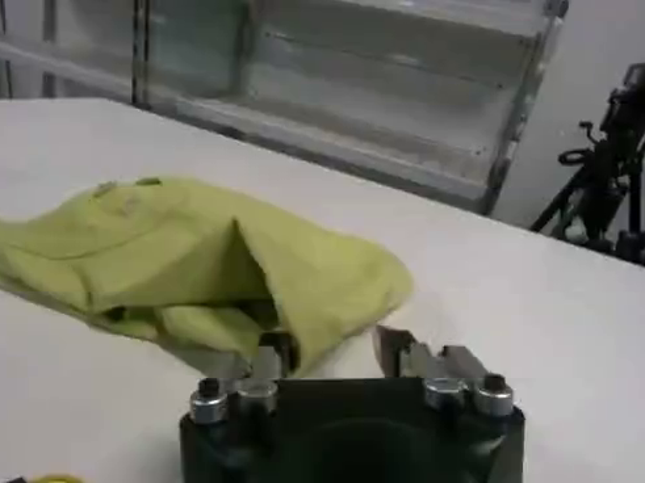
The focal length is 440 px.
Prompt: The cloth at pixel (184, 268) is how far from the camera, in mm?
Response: The cloth at pixel (184, 268) sits about 266 millimetres away.

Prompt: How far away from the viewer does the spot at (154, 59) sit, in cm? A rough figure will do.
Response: Its depth is about 118 centimetres.

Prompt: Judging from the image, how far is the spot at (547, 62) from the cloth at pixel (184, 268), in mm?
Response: Straight line: 832 millimetres.

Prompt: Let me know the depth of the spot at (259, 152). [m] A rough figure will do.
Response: About 0.67 metres.

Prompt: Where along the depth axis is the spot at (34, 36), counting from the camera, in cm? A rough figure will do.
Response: The depth is 187 centimetres.

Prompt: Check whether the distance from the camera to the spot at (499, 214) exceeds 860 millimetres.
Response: yes

